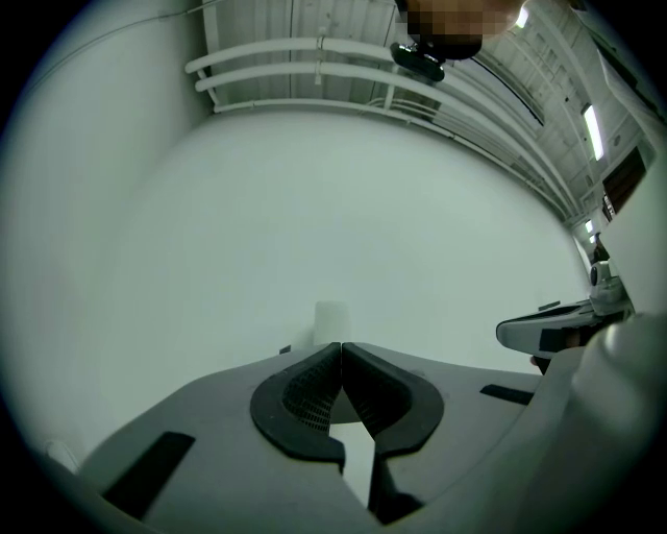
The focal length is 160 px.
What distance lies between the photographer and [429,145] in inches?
32.98
